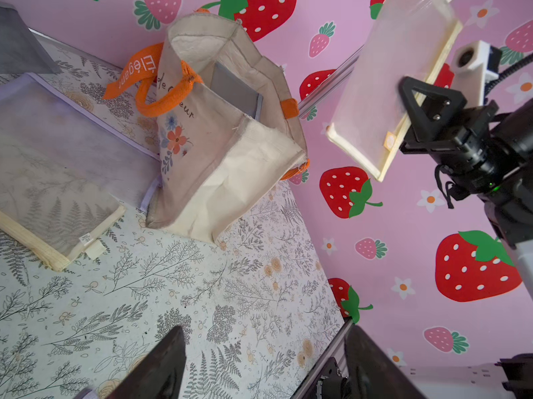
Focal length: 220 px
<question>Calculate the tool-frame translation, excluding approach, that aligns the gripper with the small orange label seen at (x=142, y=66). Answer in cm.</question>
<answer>left: 20.7 centimetres, up: 11.4 centimetres</answer>
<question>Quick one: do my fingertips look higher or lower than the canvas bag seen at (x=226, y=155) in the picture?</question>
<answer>lower</answer>
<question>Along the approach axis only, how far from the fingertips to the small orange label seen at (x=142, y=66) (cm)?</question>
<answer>36.0 centimetres</answer>
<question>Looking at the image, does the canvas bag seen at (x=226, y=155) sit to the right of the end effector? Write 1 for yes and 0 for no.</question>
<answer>0</answer>
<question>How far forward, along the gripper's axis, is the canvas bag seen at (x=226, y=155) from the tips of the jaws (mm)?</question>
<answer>244 millimetres</answer>
